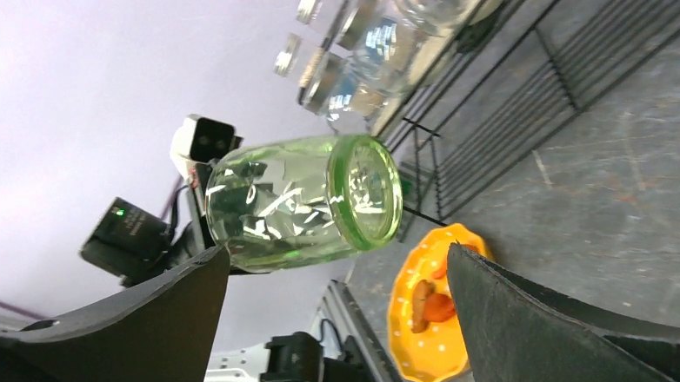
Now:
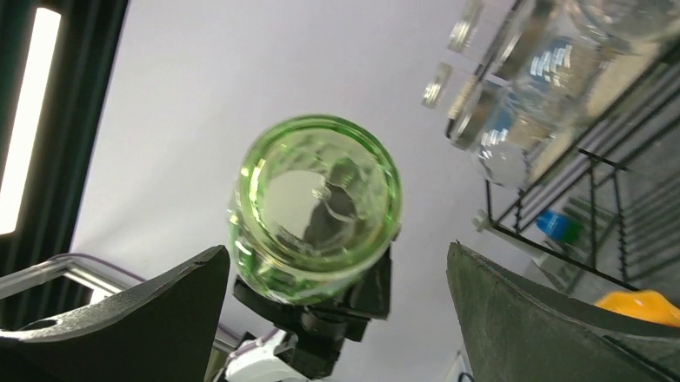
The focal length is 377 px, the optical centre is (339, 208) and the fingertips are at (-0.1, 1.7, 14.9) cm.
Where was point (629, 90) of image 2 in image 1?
[435, 65]
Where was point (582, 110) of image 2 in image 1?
[405, 80]
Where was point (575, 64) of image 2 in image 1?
[399, 42]
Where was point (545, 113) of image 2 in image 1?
[380, 81]
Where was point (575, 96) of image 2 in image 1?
[401, 70]
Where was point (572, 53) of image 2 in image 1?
[397, 31]
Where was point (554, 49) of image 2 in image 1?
[383, 26]
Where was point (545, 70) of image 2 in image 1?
[378, 43]
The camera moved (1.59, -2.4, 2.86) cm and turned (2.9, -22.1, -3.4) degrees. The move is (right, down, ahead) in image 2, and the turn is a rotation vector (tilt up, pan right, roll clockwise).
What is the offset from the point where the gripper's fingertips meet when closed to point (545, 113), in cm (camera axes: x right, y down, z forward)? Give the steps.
In image 1: (380, 81)
Lens distortion: small
Without the rotation = (380, 81) rotated by (-2.9, 22.1, 3.4) degrees = (548, 95)
Shift in y = 95 - 113 = -18 px
Pixels from centre = 95 - 208 = -113 px
Depth = (focal length × move down - pixels from centre × move ahead) / shift = (377 × (-2.4) - (-113) × 2.86) / (-18) = (-904.8 - (-323.18)) / (-18) = -581.62 / (-18) = 32.3 cm
Right of the camera ≈ 17.8 cm
Down from the camera ≈ -8.3 cm
From the fingertips = (right, down, depth) - fingertips = (17.8, -8.3, 32.3) - (-0.1, 1.7, 14.9) = (17.9, -10.0, 17.4) cm
Between the fingers? no
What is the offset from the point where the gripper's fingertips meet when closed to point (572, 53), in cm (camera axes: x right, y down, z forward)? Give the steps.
In image 1: (397, 31)
Lens distortion: small
Without the rotation = (397, 31) rotated by (-2.9, 22.1, 3.4) degrees = (573, 38)
Shift in y = 38 - 53 = -15 px
Pixels from centre = 38 - 208 = -170 px
Depth = (focal length × move down - pixels from centre × move ahead) / shift = (377 × (-2.4) - (-170) × 2.86) / (-15) = (-904.8 - (-486.2)) / (-15) = -418.6 / (-15) = 27.9 cm
Right of the camera ≈ 17.4 cm
Down from the camera ≈ -11.7 cm
From the fingertips = (right, down, depth) - fingertips = (17.4, -11.7, 27.9) - (-0.1, 1.7, 14.9) = (17.5, -13.4, 13.0) cm
Between the fingers? no
